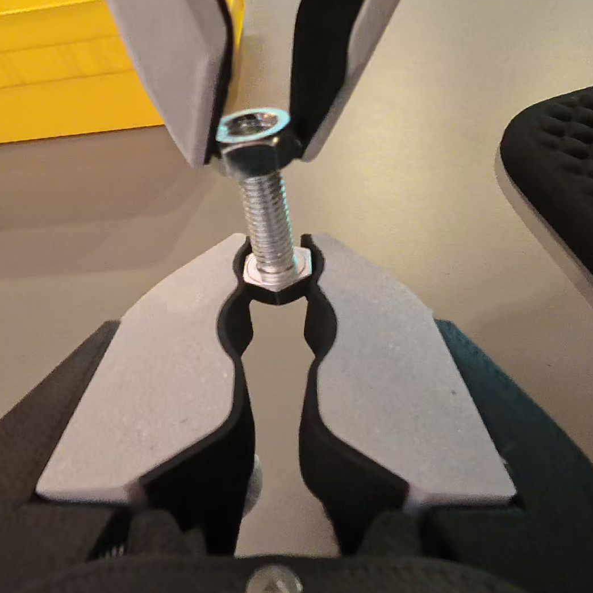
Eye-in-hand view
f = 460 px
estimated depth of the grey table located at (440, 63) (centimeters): 36.7
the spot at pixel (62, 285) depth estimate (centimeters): 28.2
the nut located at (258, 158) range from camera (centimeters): 8.4
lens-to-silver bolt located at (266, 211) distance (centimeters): 9.6
